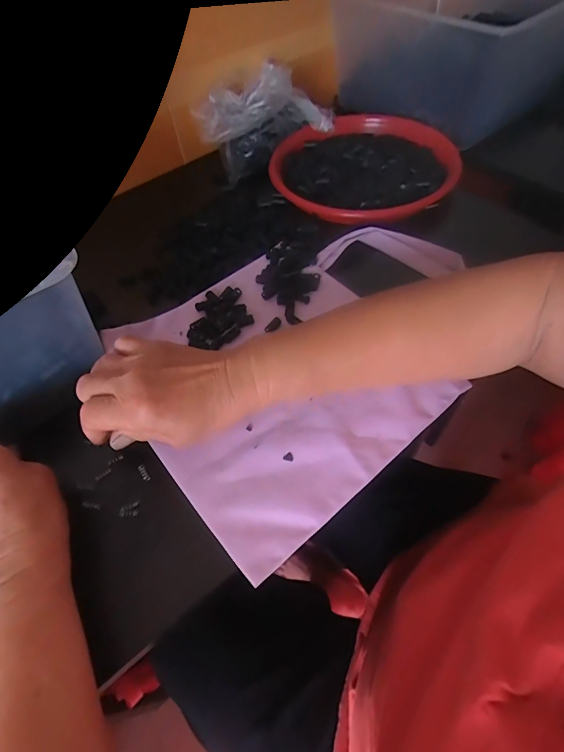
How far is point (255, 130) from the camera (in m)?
0.50
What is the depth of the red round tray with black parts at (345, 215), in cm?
50.8
